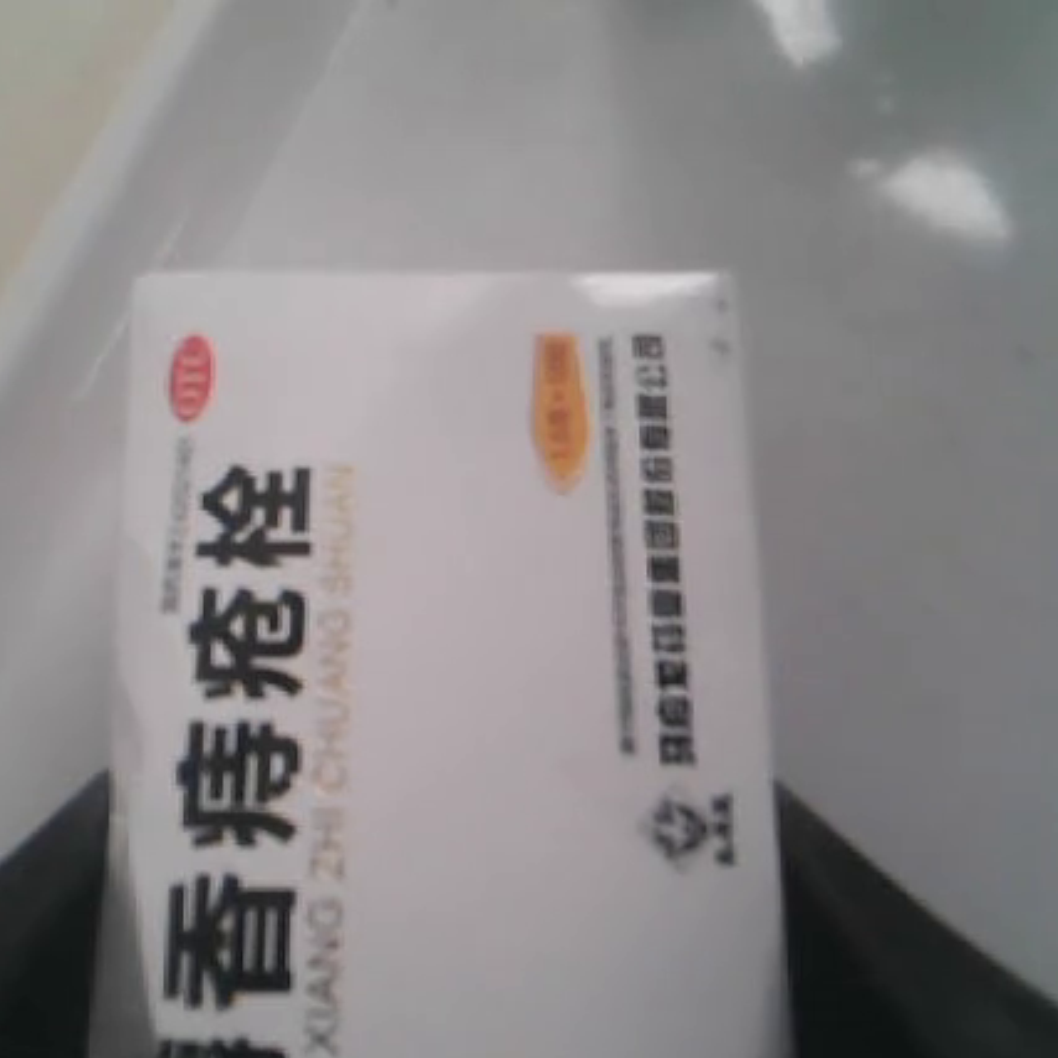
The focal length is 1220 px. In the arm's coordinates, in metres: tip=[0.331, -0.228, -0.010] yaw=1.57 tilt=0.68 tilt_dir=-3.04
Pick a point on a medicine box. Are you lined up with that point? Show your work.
Medicine box: pixel (447, 747)
Going straight down, the gripper lands at: (458, 865)
Offset right in the image: about 0.001 m
Offset up in the image: about 0.007 m
Image right, in the arm's axes = (cos(yaw), sin(yaw)) = (cos(1.57), sin(1.57)) = (0.001, 1.000)
Image up, in the arm's axes = (-sin(yaw), cos(yaw)) = (-1.000, 0.001)
Move = offset right * image right + offset up * image up = 0.001 * (0.001, 1.000) + 0.007 * (-1.000, 0.001) = (-0.007, 0.001) m
New position = tip + move = (0.331, -0.228) + (-0.007, 0.001) = (0.324, -0.227) m
Distance to move = sqrt((-0.007)^2 + 0.001^2) = 0.007 m
Lined up (within 0.02 m)? 0.007 < 0.02, so yes
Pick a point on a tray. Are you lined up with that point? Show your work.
Tray: pixel (992, 496)
Going straight down, the gripper lands at: (458, 865)
Offset right in the image: about 0.061 m
Offset up in the image: about 0.042 m
Image right, in the arm's axes = (cos(yaw), sin(yaw)) = (cos(1.57), sin(1.57)) = (0.001, 1.000)
Image up, in the arm's axes = (-sin(yaw), cos(yaw)) = (-1.000, 0.001)
Move = offset right * image right + offset up * image up = 0.061 * (0.001, 1.000) + 0.042 * (-1.000, 0.001) = (-0.042, 0.061) m
New position = tip + move = (0.331, -0.228) + (-0.042, 0.061) = (0.289, -0.167) m
Distance to move = sqrt((-0.042)^2 + 0.061^2) = 0.074 m
Lined up (within 0.02 m)? 0.074 >= 0.02, so no
